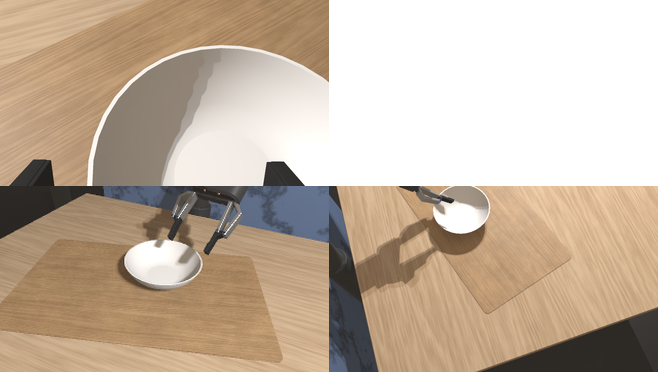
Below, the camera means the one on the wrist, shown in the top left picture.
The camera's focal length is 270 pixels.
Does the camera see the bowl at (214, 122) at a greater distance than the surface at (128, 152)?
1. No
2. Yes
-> 2
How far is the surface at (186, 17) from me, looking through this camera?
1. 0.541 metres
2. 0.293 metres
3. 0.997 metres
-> 2
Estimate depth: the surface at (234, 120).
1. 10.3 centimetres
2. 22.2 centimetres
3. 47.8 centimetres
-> 2
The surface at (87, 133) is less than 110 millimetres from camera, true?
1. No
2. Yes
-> 1
